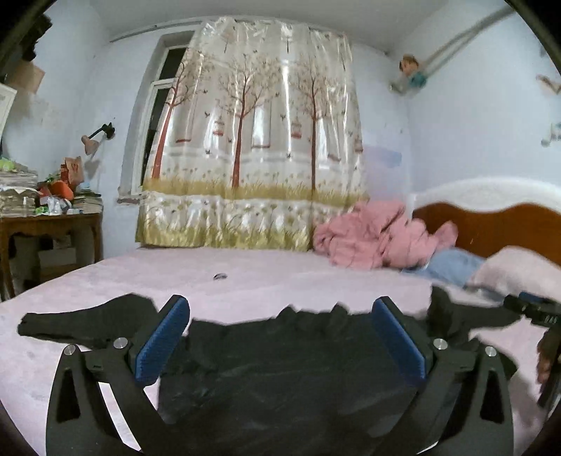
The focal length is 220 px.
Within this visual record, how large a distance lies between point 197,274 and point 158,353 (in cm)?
79.7

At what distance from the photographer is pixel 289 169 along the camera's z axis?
1.299 meters

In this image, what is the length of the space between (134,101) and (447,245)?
238.9 centimetres

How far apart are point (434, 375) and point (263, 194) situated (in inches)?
52.98

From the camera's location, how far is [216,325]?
0.418m

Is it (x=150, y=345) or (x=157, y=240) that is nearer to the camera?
(x=150, y=345)

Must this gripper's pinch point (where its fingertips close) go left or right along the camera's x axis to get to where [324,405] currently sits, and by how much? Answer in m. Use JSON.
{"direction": "right", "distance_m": 0.060}

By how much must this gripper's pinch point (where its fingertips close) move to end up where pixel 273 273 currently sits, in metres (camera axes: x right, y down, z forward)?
(-0.022, 0.134, 0.787)

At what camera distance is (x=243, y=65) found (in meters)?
1.271

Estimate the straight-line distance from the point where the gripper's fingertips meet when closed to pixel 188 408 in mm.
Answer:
221

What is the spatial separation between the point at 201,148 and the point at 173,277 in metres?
0.866

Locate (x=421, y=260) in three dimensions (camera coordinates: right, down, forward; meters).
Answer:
(0.702, 0.133, 0.889)

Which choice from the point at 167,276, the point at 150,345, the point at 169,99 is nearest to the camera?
the point at 150,345

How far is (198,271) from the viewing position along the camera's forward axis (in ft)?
2.794

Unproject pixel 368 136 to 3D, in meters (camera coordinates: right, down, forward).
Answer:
(0.711, -0.767, 1.478)

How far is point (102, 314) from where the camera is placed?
324 millimetres

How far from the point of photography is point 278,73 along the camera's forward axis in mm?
1244

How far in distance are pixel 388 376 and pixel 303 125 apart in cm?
141.6

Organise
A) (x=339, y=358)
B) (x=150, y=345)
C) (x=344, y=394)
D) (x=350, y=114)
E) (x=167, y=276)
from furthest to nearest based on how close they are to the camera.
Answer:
(x=350, y=114), (x=167, y=276), (x=339, y=358), (x=344, y=394), (x=150, y=345)

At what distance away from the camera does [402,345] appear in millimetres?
71

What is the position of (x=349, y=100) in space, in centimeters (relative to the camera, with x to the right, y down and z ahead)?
(55.3, -105.0, 139.1)

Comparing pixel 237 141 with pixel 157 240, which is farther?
pixel 237 141

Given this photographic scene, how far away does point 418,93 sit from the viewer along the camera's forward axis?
4.219 ft

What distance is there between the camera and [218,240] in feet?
4.398

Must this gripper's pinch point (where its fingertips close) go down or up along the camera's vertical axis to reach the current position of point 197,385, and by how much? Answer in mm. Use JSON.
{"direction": "down", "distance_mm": 180}

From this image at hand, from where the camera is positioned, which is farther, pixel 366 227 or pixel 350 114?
pixel 350 114

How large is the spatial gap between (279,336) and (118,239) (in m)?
1.467
